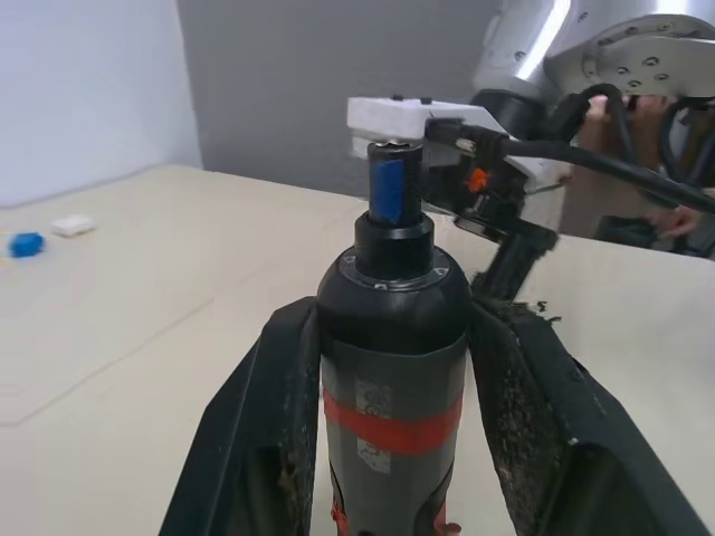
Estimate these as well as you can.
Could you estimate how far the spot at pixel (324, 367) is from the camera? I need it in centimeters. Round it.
10 cm
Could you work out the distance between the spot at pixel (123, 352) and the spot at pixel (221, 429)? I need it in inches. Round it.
11 in
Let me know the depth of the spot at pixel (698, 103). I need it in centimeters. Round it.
22 cm
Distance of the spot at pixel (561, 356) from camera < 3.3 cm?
no
